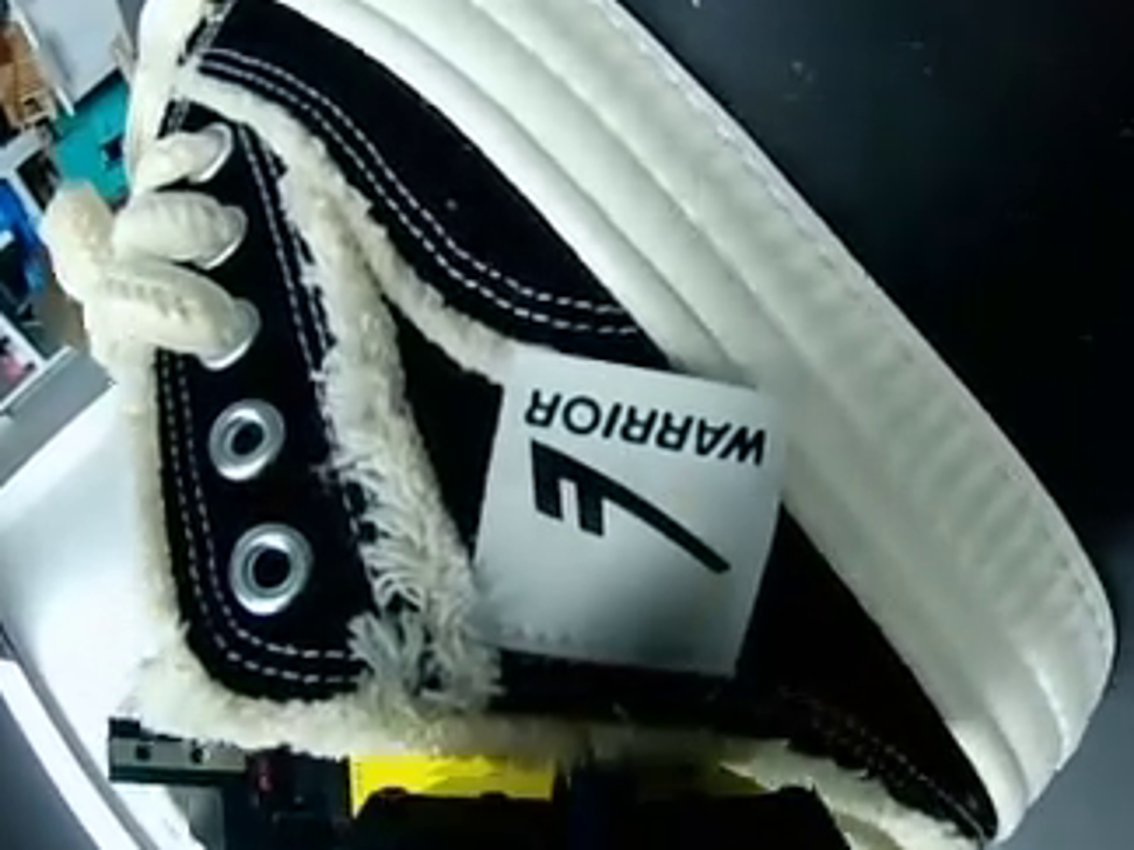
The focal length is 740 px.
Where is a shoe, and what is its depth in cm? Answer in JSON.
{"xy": [467, 316], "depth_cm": 9.1}
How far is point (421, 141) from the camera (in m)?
0.096
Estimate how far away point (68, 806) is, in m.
2.149
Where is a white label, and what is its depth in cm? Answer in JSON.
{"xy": [628, 480], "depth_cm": 8.1}
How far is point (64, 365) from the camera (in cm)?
296.2
